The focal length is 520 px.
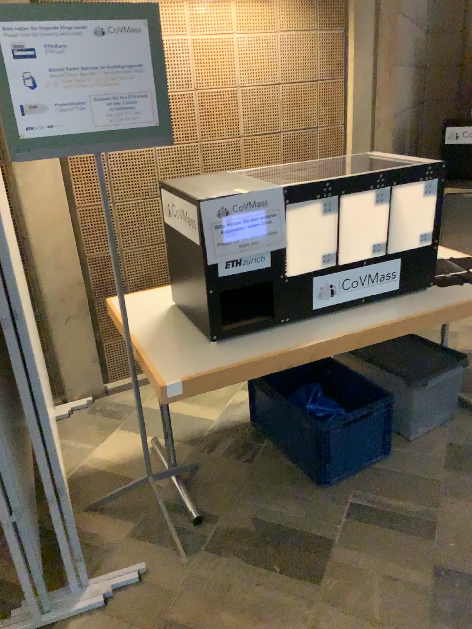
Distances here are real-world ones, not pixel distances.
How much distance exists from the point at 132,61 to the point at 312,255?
0.88m

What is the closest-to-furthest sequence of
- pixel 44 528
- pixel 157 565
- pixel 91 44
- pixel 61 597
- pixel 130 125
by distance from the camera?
1. pixel 91 44
2. pixel 130 125
3. pixel 61 597
4. pixel 157 565
5. pixel 44 528

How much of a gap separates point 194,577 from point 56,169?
186 cm

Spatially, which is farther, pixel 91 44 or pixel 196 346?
pixel 196 346

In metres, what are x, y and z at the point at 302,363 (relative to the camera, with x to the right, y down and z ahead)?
(0.25, 0.20, 1.91)

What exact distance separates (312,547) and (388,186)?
4.45ft

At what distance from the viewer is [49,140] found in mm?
1538

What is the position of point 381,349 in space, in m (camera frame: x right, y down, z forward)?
(0.70, 0.20, 2.52)

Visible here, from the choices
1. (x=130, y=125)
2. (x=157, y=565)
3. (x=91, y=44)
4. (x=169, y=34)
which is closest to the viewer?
(x=91, y=44)

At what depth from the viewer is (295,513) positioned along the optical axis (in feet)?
6.81

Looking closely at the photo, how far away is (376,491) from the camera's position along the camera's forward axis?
2166mm

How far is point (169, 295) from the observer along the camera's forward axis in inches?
89.2

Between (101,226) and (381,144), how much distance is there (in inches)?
122

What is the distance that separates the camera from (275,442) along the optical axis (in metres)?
2.44

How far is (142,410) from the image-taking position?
8.37 feet

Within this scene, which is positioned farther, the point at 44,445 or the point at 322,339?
the point at 322,339

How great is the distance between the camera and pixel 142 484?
7.18ft

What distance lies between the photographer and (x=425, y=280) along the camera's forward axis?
86.8 inches

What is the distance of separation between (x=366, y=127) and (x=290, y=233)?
69.4 inches

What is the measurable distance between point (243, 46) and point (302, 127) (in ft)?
1.85

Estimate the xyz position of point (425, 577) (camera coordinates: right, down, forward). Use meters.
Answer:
(0.64, 0.91, 1.77)

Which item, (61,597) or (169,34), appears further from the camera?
(169,34)

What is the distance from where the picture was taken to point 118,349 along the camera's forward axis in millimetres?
3037
